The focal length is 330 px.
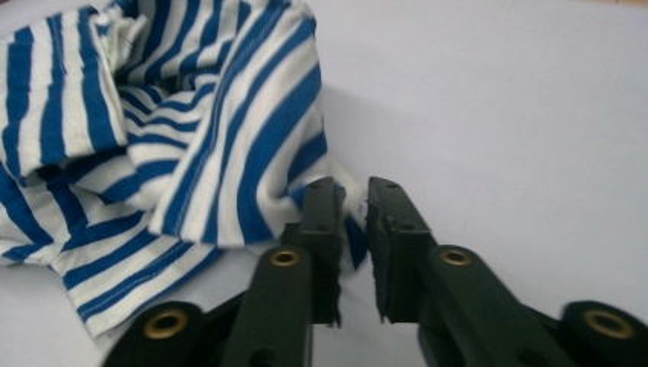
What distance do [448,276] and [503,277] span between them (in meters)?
0.08

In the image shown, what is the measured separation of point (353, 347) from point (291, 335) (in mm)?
78

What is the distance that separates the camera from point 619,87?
0.613ft

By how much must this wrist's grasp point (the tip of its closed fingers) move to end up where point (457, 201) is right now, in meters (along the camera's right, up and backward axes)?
(0.052, -0.002, -0.038)

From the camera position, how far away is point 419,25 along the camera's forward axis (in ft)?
0.82

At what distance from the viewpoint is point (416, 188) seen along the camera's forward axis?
0.16 meters

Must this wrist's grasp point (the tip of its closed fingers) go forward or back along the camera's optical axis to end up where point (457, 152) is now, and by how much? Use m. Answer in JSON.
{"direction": "forward", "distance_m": 0.056}

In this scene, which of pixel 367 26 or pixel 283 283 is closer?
pixel 283 283

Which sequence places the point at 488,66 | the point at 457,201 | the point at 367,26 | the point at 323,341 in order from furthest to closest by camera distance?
1. the point at 367,26
2. the point at 488,66
3. the point at 457,201
4. the point at 323,341

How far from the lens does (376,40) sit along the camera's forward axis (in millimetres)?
243

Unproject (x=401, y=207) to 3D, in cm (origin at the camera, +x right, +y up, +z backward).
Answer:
(2.0, -0.6, -8.7)

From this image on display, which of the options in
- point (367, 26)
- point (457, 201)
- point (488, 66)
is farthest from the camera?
point (367, 26)

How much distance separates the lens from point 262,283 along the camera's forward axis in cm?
6.2

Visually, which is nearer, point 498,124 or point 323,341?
point 323,341

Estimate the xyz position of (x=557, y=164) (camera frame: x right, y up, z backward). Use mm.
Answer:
(111, 9, -157)

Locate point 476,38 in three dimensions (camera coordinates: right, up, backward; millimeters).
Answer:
(107, 101, -231)

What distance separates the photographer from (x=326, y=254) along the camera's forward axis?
0.08 metres

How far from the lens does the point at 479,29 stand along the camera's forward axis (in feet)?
0.78

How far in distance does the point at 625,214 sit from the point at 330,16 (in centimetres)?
23.4

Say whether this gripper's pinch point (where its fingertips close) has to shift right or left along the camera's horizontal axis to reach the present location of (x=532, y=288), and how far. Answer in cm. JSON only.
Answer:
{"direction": "right", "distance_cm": 7.0}

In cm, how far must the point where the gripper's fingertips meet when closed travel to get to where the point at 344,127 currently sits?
8.5

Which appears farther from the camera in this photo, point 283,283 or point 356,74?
point 356,74

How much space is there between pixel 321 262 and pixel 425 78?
6.70 inches

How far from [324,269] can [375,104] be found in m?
0.14

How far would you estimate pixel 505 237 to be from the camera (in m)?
0.14

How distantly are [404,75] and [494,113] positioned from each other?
0.06 metres

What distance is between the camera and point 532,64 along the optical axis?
0.680ft
